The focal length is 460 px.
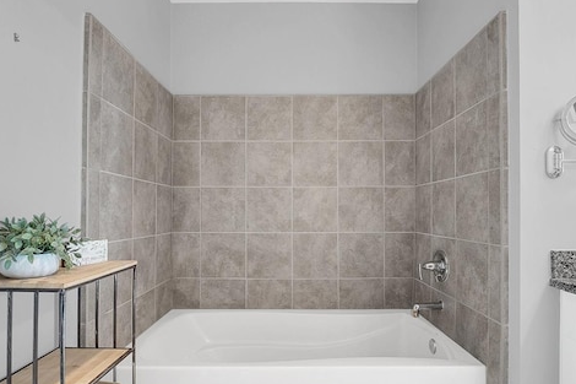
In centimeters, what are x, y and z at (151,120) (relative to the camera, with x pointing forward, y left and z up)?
(254, 75, 39)

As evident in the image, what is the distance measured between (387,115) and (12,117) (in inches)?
85.5

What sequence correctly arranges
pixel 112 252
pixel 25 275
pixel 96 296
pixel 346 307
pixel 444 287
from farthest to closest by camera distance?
pixel 346 307 > pixel 444 287 > pixel 112 252 > pixel 96 296 > pixel 25 275

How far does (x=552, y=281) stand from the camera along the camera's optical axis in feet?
5.42

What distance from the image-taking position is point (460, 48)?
226cm

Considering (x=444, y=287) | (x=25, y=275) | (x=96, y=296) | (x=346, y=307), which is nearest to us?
(x=25, y=275)

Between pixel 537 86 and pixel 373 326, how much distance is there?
162 centimetres

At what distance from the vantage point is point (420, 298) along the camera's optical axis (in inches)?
110

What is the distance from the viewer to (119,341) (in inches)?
81.6

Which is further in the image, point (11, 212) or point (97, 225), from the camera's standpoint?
point (97, 225)

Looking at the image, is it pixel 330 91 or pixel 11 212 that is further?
pixel 330 91

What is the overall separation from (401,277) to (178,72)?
76.1 inches

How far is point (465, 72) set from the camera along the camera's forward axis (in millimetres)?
2174

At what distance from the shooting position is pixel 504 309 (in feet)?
5.72

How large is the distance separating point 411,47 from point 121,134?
189 centimetres

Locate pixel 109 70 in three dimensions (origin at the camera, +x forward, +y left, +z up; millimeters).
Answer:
(2005, 765, 519)

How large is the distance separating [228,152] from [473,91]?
59.2 inches

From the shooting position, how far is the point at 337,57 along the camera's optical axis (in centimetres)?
298

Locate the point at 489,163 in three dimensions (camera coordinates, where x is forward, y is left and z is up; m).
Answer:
(1.90, -0.82, 0.11)

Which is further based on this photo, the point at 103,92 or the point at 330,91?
the point at 330,91

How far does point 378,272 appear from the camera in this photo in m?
2.93

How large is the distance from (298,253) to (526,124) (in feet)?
5.28

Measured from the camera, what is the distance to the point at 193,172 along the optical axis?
9.70ft
